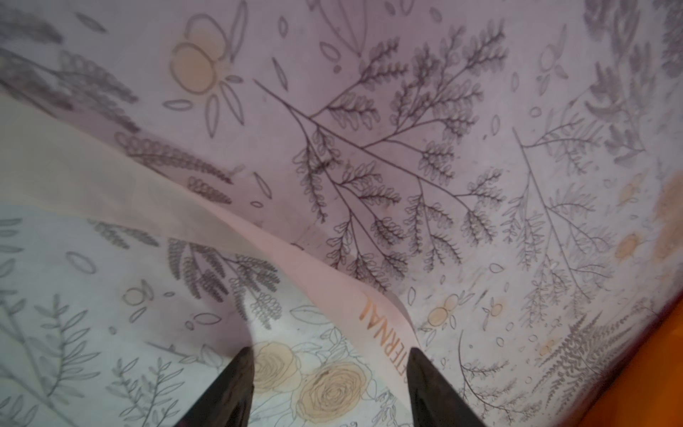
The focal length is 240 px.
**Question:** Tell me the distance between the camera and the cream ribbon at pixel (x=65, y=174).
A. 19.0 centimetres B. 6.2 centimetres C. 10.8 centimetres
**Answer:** B. 6.2 centimetres

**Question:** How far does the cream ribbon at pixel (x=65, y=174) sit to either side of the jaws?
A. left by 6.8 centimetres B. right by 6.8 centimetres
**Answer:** A. left by 6.8 centimetres

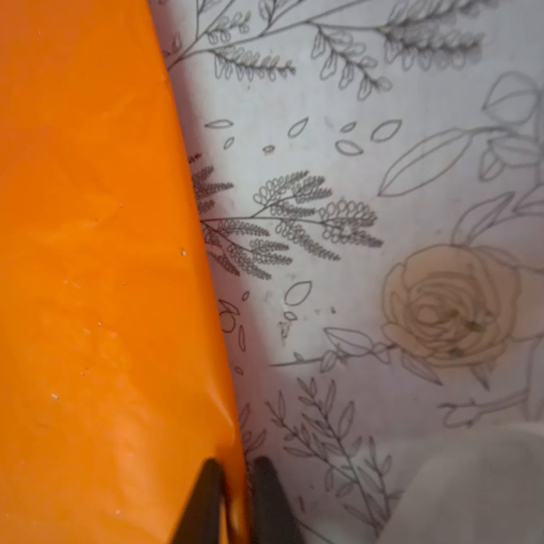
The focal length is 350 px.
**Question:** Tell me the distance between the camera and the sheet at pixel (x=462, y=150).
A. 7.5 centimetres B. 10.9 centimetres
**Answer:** A. 7.5 centimetres

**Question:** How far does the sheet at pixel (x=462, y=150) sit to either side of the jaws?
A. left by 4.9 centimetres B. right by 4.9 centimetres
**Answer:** B. right by 4.9 centimetres

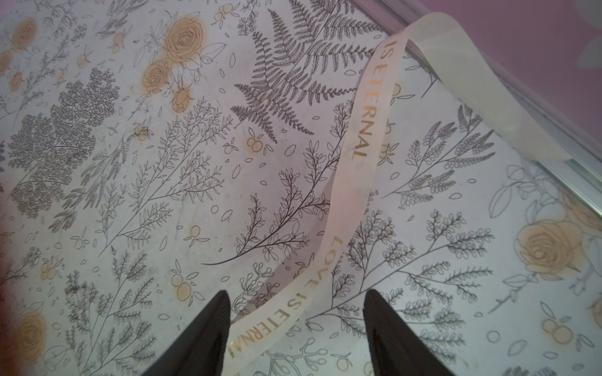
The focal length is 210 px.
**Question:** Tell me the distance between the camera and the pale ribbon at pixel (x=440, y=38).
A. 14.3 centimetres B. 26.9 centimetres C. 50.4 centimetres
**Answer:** A. 14.3 centimetres

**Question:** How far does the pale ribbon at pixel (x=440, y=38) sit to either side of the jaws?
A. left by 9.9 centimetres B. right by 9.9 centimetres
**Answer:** B. right by 9.9 centimetres

